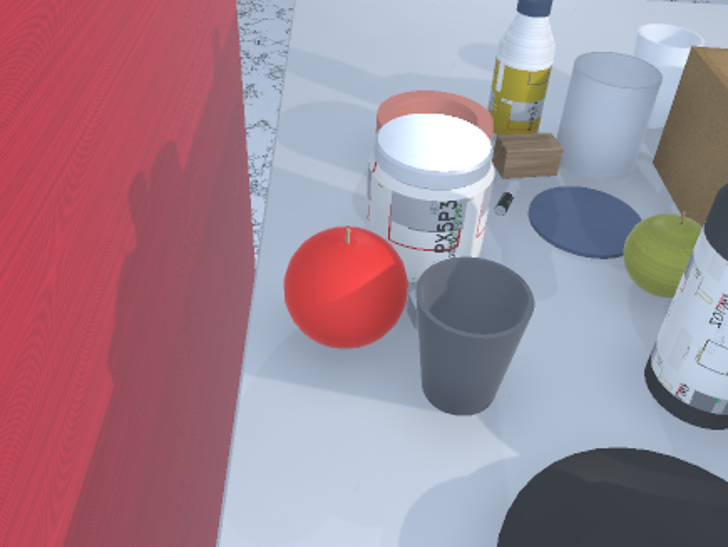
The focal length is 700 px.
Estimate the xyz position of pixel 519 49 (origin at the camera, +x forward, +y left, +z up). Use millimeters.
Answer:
(600, -138, 198)

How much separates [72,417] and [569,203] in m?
0.412

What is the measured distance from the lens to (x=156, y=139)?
58.9 cm

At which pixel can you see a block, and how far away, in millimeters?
[528,154], 614 millimeters

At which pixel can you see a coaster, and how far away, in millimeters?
(583, 221), 576 millimeters

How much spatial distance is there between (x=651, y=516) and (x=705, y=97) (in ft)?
1.164

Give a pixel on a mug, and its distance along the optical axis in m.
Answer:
(606, 114), 0.591 m

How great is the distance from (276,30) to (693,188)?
2353mm

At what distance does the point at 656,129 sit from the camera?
0.714 meters

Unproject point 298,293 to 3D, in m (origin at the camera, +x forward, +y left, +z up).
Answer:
(0.428, 0.039, -0.011)

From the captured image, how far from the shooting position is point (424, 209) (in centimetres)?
46.4

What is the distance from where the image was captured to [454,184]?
456 millimetres

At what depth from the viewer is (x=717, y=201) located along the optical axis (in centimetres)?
36.4

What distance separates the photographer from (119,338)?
0.505m

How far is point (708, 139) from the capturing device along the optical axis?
0.549 meters

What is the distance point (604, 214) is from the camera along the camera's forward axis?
58.5 centimetres
